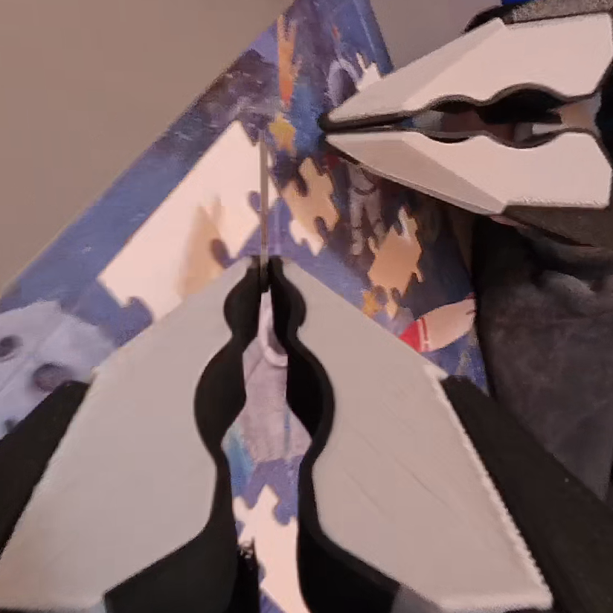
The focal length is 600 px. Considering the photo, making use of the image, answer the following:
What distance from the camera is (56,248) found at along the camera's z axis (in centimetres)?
14.2

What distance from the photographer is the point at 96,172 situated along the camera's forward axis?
0.153 metres

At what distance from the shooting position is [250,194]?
20.5 cm

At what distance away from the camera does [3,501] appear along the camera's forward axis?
0.072 m

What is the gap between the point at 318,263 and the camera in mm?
238

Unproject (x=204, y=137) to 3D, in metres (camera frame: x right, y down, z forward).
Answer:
(-0.033, -0.053, 0.187)

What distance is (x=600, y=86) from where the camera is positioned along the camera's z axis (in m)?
0.207

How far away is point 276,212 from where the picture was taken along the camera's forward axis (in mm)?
218

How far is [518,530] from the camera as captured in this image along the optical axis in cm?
7.3

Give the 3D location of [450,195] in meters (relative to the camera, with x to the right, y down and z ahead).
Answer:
(0.047, -0.037, 0.202)

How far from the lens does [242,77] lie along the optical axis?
8.06 inches
